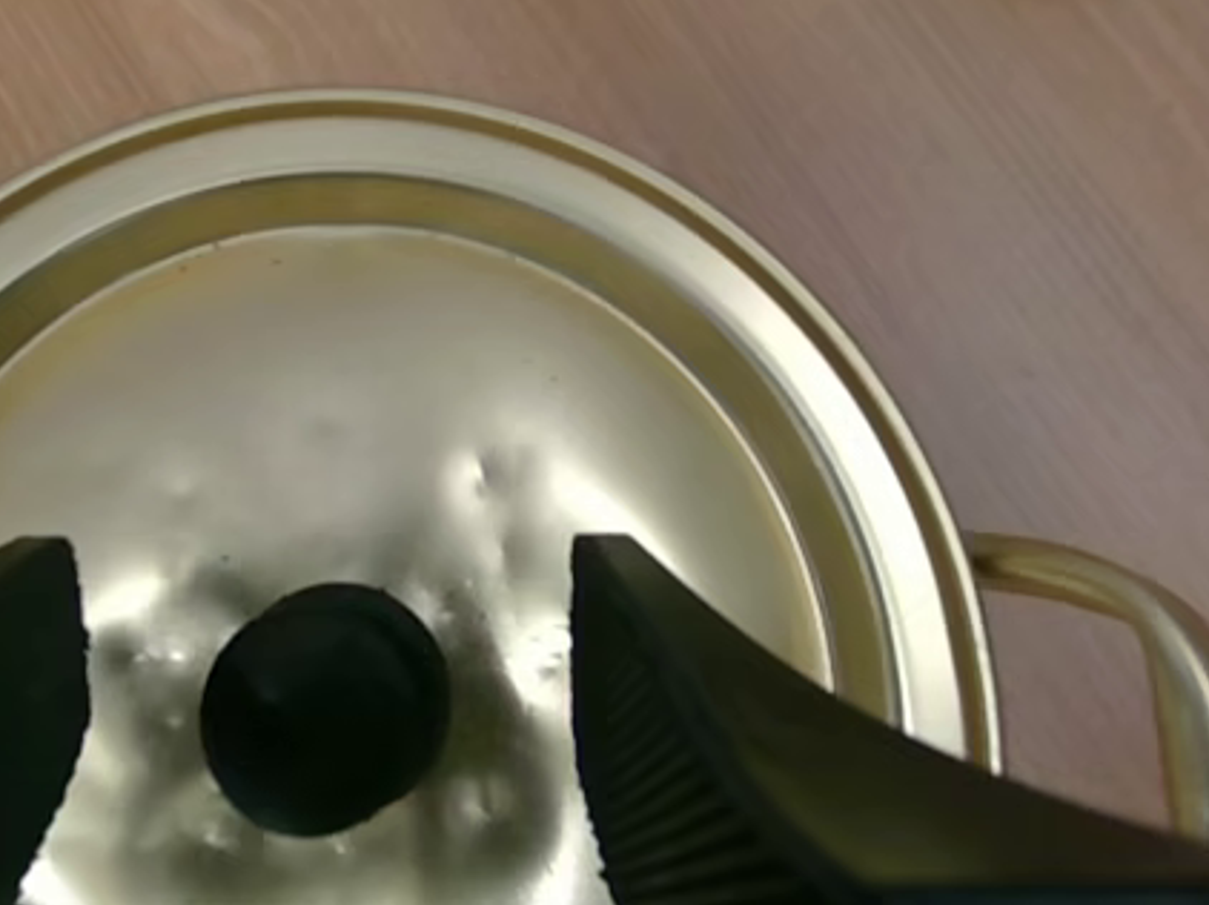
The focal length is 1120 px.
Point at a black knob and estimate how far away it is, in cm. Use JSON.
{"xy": [325, 703], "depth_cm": 11.5}
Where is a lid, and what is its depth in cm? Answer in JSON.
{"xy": [368, 330], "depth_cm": 16.1}
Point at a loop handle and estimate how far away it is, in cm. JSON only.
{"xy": [1155, 648], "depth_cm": 12.8}
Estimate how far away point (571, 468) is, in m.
0.153
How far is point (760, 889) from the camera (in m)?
0.063
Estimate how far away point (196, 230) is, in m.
0.165
